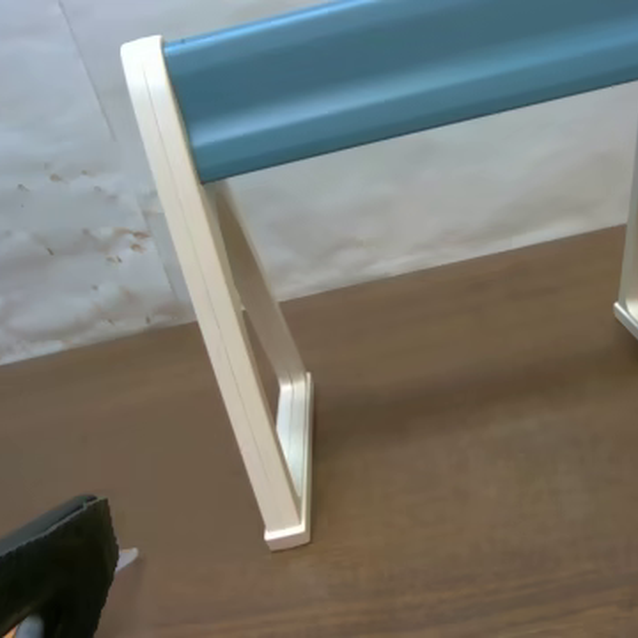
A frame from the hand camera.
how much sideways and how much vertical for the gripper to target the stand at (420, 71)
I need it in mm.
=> right by 15 and up by 47
